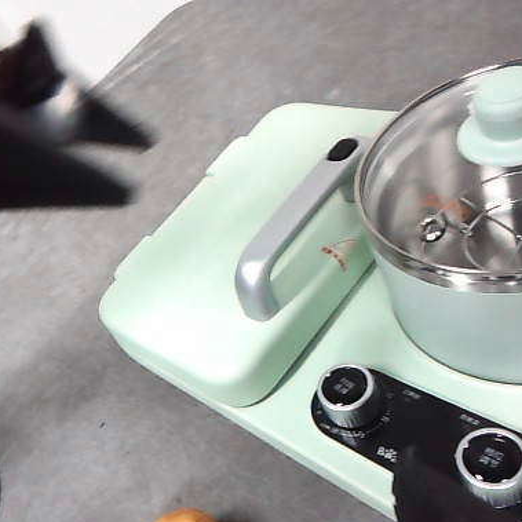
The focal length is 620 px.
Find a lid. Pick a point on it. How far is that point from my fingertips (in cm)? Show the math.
Where the fingertips would meet: pixel (200, 477), depth: about 12.3 cm
Lid: pixel (492, 182), depth: about 35.7 cm
Ahead = object depth - fingertip depth = 35.7 - 12.3 = 23.4 cm
Right of the fingertips: about 16.9 cm
Down from the fingertips: about -11.4 cm
Total distance = sqrt(ahead^2 + right^2 + down^2) = sqrt(23.4^2 + 16.9^2 + (-11.4)^2) = 31.0 cm
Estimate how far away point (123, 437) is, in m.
0.507
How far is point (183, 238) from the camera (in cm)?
48.3
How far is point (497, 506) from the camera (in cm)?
29.8
